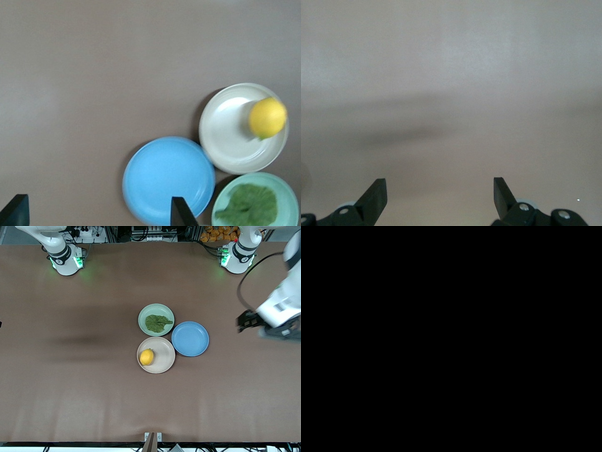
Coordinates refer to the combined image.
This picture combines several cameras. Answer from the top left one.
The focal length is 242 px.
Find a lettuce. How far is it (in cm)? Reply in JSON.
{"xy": [248, 205], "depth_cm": 54.3}
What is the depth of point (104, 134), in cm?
53.7
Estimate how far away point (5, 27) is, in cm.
51.7
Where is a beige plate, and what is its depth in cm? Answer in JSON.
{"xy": [225, 145], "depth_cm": 53.9}
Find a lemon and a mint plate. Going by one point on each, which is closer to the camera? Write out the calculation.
Lemon: at (267, 117), depth: about 49.1 cm
Mint plate: at (288, 204), depth: about 54.3 cm
Comparison: 49.1 < 54.3
Closer: lemon
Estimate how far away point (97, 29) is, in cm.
52.6
